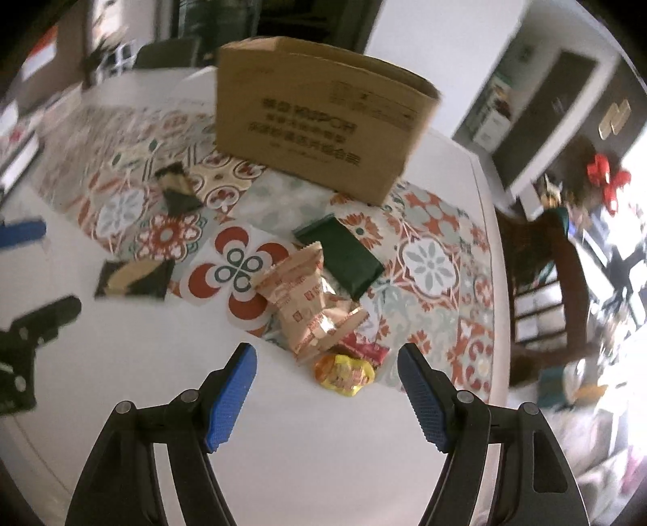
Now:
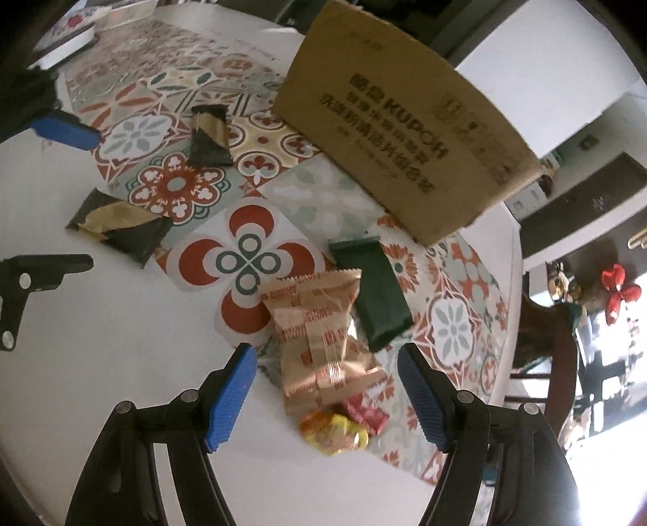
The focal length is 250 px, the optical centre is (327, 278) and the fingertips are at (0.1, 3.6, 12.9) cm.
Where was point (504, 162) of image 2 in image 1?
[402, 112]
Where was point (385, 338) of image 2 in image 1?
[363, 287]
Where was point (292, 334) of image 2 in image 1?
[281, 303]
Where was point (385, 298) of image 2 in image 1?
[353, 258]
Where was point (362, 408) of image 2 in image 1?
[359, 345]
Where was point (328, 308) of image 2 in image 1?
[301, 276]
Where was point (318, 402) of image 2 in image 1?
[320, 350]
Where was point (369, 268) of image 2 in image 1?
[331, 240]
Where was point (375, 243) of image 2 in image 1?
[331, 219]
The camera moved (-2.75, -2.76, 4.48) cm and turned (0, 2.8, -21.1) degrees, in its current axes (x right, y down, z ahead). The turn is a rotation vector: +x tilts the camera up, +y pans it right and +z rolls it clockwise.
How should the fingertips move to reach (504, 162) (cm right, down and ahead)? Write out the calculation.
Same point in image 1: (402, 112)
Lens distortion: too large to triangulate
Depth by eye ≈ 13.8 cm
Right of the camera ≈ 13.4 cm
Down from the camera ≈ -8.7 cm
From the fingertips = (right, down, depth) - fingertips = (13.4, -8.7, 13.8) - (0.1, 3.6, 12.9) = (13.3, -12.3, 0.9) cm
Between the fingers? no
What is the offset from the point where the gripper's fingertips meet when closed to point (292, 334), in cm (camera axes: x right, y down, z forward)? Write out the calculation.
Same point in image 1: (281, 303)
Lens distortion: small
Corrected for the turn = (281, 303) rotated by (0, -2.8, 21.1) degrees = (263, 283)
Shift in y = 283 - 334 = -51 px
Pixels from centre = 283 - 278 = 5 px
Depth = (focal length × move down - pixels from centre × move ahead) / shift = (250 × (-2.76) - 5 × 4.48) / (-51) = (-690 - 22.4) / (-51) = -712.4 / (-51) = 14.0 cm
Right of the camera = (x - centre x) × depth / focal length = (292 - 327) × 14.0 / 250 = -2.0 cm
Down from the camera = (y - centre y) × depth / focal length = (334 - 278) × 14.0 / 250 = 3.1 cm
From the fingertips = (right, down, depth) - fingertips = (-2.0, 3.1, 14.0) - (0.1, 3.6, 12.9) = (-2.1, -0.5, 1.1) cm
Between the fingers? maybe
